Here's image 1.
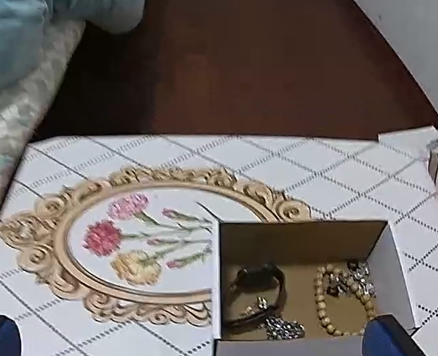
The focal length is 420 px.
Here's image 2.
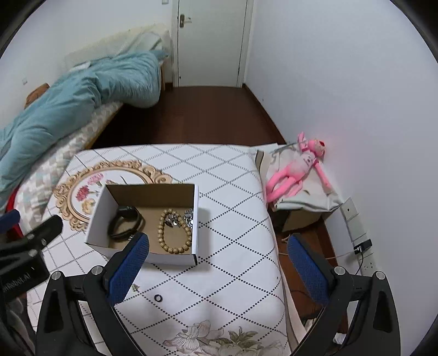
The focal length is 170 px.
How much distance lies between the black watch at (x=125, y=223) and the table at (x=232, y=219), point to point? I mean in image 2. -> 210 mm
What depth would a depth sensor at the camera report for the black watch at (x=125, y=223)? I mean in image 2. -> 286 mm
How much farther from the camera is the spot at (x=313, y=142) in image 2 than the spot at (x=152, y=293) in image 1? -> 276 mm
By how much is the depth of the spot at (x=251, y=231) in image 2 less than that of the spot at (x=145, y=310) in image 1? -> 90 mm
